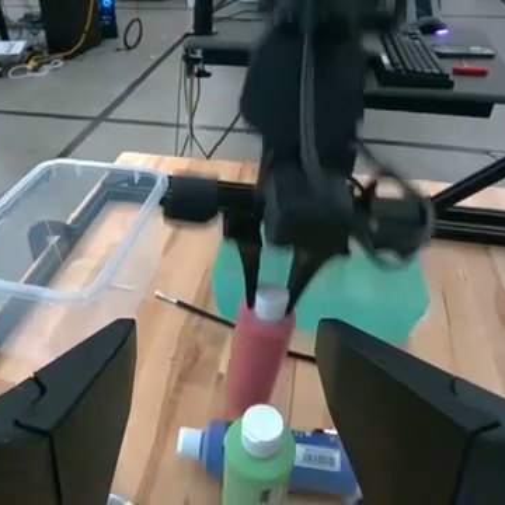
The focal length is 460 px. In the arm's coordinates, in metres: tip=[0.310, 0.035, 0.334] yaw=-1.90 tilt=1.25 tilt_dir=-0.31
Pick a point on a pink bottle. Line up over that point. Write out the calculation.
Pink bottle: pixel (263, 330)
Going straight down, the gripper lands: below the picture
Gap right in the picture ≈ 0.042 m
Gap up in the picture ≈ 0.180 m
Picture right, in the arm's axes = (cos(yaw), sin(yaw)) = (cos(-1.90), sin(-1.90)) = (-0.323, -0.946)
Picture up, in the arm's axes = (-sin(yaw), cos(yaw)) = (0.946, -0.323)
Move = gap right × picture right + gap up × picture up = 0.042 × (-0.323, -0.946) + 0.180 × (0.946, -0.323) = (0.157, -0.098) m
Goal = tip + move = (0.310, 0.035) + (0.157, -0.098) = (0.467, -0.063) m
Length of the move = √(0.157² + (-0.098)²) = 0.185 m
Lined up to begin with (within 0.02 m)? 0.185 ≥ 0.02, so no
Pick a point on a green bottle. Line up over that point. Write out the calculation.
Green bottle: pixel (260, 443)
Going straight down, the gripper lands: below the picture
Gap right in the picture ≈ 0.028 m
Gap up in the picture ≈ 0.078 m
Picture right, in the arm's axes = (cos(yaw), sin(yaw)) = (cos(-1.90), sin(-1.90)) = (-0.323, -0.946)
Picture up, in the arm's axes = (-sin(yaw), cos(yaw)) = (0.946, -0.323)
Move = gap right × picture right + gap up × picture up = 0.028 × (-0.323, -0.946) + 0.078 × (0.946, -0.323) = (0.065, -0.052) m
Goal = tip + move = (0.310, 0.035) + (0.065, -0.052) = (0.375, -0.017) m
Length of the move = √(0.065² + (-0.052)²) = 0.083 m
Lined up to begin with (within 0.02 m)? 0.083 ≥ 0.02, so no
